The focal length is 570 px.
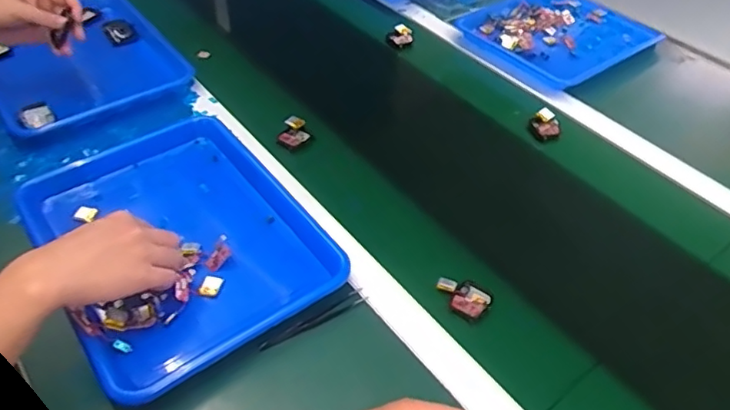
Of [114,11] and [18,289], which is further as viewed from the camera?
[114,11]

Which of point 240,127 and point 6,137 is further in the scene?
point 240,127

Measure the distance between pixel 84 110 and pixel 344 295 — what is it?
17.97 inches

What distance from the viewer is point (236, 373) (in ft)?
1.798

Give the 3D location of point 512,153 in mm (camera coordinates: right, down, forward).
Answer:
(211, -73, 812)

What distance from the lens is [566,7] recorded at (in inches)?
40.65

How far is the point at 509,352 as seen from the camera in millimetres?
551

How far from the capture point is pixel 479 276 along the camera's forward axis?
60.2cm

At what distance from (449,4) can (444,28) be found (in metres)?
0.075

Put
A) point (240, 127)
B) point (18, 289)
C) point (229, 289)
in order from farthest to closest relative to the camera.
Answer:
point (240, 127) > point (229, 289) > point (18, 289)

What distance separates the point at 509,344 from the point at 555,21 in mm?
651

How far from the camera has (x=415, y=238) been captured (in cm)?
64.9

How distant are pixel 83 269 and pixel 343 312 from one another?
240 mm

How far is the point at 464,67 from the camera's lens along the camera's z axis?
923mm

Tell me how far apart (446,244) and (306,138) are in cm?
25.3

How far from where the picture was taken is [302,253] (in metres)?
0.609

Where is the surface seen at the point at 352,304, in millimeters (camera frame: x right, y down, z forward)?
(-13, 101, 580)

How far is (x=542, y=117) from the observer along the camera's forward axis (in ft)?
2.603

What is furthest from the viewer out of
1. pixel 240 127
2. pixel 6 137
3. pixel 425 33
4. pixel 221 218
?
pixel 425 33

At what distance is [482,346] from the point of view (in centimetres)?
55.3

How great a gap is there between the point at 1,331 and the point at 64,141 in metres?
0.351

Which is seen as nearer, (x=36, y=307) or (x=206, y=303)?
(x=36, y=307)

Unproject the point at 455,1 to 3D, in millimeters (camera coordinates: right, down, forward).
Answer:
(163, -368, 1030)
